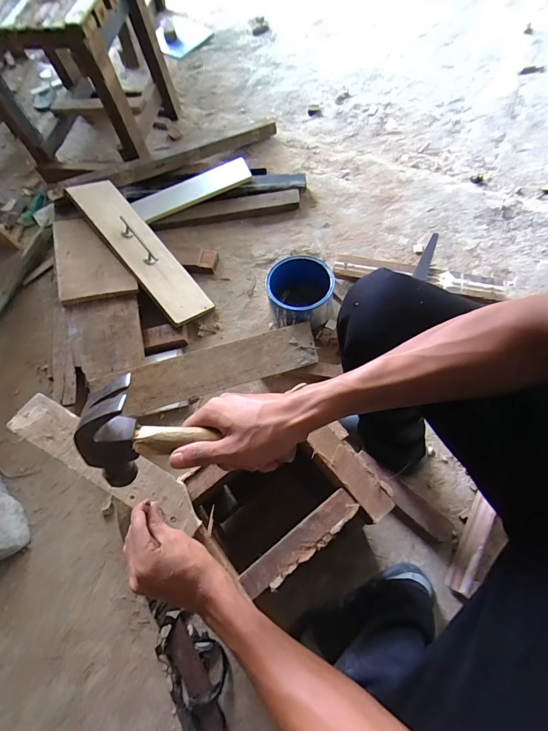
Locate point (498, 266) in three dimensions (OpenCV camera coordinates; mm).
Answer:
(579, -254, 911)

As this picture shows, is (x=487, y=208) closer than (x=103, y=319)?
No

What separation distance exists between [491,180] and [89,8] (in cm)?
113.7

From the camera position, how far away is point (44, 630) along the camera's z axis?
67.0 centimetres

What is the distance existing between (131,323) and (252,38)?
1.50 meters

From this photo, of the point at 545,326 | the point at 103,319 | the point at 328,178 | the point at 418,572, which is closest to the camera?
the point at 545,326

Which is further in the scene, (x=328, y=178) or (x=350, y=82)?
(x=350, y=82)

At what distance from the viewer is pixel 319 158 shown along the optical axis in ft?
3.82

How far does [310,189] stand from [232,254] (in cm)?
33.0

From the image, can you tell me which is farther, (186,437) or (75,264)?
(75,264)

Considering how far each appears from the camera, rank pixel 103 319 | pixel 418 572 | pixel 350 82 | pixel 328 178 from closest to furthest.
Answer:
1. pixel 418 572
2. pixel 103 319
3. pixel 328 178
4. pixel 350 82

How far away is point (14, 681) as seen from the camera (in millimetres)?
634

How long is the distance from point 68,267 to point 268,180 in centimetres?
61.2

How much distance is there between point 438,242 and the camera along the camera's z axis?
95.4 centimetres

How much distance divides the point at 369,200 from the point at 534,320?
0.90 m

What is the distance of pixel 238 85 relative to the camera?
1414 millimetres

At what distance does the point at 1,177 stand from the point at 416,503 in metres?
1.57

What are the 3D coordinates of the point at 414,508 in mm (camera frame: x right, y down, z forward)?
(259, 263, 652)

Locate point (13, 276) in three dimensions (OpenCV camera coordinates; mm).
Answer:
(-719, -247, 978)

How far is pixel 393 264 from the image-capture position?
915 millimetres

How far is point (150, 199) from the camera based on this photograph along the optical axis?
3.536ft

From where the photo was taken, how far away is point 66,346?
0.81 meters

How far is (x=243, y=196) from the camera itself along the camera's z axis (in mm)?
1033
